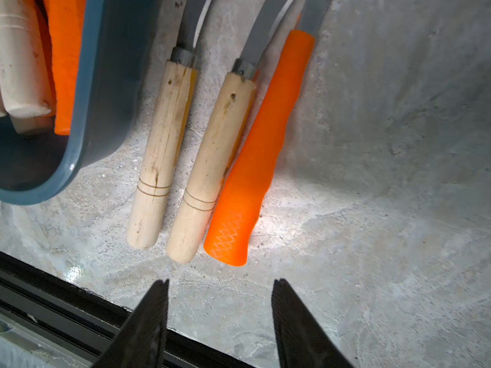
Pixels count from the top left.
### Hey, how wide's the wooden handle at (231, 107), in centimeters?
Approximately 2.1 cm

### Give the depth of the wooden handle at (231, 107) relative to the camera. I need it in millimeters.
Approximately 136 mm

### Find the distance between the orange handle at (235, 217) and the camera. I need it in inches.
Approximately 5.9 in

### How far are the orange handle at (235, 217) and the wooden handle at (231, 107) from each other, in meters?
Approximately 0.065 m

